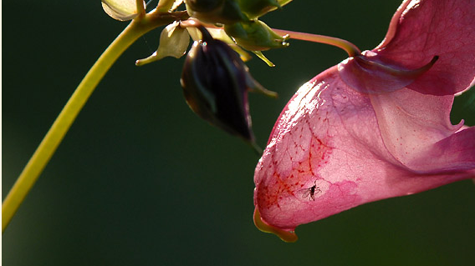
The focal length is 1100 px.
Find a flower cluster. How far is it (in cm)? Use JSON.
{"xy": [359, 93], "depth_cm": 12.3}
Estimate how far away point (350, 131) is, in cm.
12.3
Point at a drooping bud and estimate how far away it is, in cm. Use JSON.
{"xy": [219, 86], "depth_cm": 10.3}
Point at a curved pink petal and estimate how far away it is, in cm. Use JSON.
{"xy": [360, 151], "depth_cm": 12.3}
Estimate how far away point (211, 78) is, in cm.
10.3
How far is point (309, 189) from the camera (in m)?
0.123
